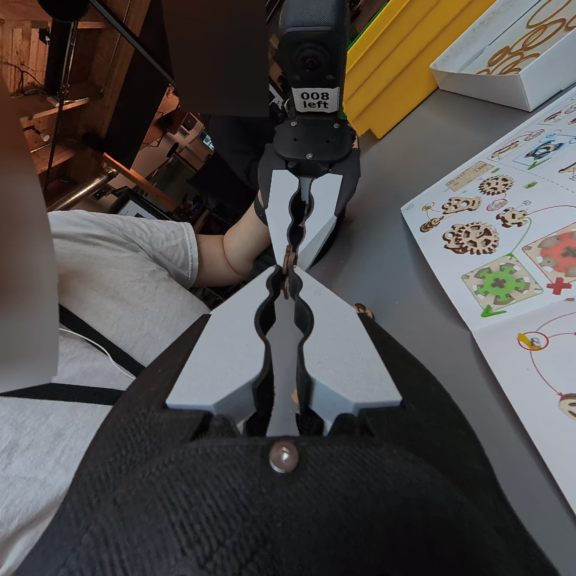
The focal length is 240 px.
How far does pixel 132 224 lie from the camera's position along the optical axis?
15.18 inches

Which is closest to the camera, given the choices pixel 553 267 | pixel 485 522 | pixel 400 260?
pixel 485 522

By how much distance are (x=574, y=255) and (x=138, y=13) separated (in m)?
5.879

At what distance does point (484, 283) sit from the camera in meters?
0.133

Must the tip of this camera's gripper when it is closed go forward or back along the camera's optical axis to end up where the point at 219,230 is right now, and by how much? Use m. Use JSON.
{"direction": "forward", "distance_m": 2.771}

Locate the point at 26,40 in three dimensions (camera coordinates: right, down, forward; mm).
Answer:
(-3213, -3050, 2973)

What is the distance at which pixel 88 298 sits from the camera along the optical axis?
0.962ft

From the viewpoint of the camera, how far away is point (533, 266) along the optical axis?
0.121 m

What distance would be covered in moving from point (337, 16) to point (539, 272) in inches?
7.19

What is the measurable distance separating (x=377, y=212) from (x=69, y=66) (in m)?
4.913

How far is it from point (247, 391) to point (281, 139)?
227mm

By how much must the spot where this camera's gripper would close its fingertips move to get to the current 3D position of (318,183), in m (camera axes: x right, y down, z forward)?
(0.027, -0.077, 0.054)

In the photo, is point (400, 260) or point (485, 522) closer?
point (485, 522)

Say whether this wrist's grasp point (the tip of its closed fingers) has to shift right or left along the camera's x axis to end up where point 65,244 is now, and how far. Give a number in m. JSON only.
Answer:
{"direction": "left", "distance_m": 0.293}

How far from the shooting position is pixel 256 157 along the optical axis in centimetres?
95.2

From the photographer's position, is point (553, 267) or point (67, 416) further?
point (67, 416)

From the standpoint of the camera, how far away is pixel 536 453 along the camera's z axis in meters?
0.095

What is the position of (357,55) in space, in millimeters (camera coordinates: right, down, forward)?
(128, -431, 447)

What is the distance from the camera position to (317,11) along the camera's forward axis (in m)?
0.145

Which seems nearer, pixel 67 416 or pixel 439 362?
pixel 439 362

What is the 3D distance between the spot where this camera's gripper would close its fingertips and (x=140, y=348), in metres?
0.247

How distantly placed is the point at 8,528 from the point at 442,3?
2.116ft

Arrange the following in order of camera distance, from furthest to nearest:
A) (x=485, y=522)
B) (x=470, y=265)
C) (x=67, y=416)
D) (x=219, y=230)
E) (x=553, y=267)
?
1. (x=219, y=230)
2. (x=67, y=416)
3. (x=470, y=265)
4. (x=553, y=267)
5. (x=485, y=522)

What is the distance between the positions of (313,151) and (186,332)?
7.74 inches

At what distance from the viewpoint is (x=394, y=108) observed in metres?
0.345

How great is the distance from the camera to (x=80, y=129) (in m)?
4.749

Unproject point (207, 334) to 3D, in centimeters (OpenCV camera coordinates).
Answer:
(-2.9, 1.6, 8.6)
